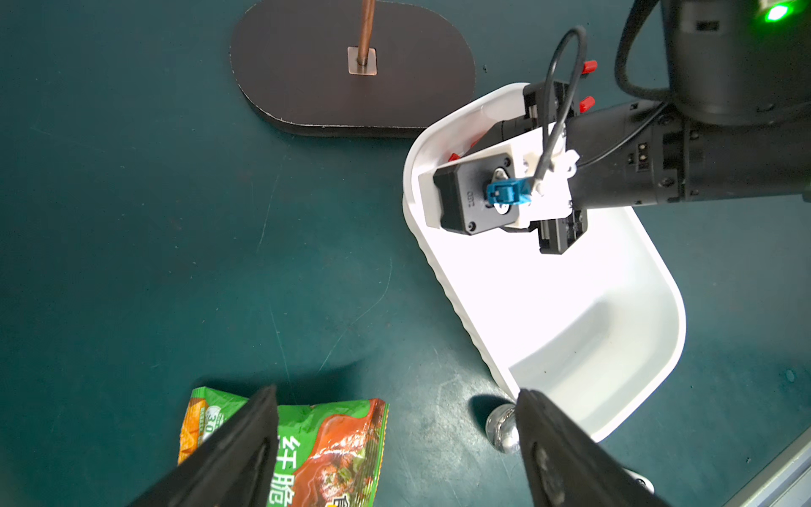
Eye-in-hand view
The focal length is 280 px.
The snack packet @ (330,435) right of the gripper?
No
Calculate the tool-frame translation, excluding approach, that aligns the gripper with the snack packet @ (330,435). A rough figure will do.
Move the gripper 0.05 m left and 0.10 m down.
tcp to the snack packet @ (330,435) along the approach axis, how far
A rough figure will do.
0.05 m or so.
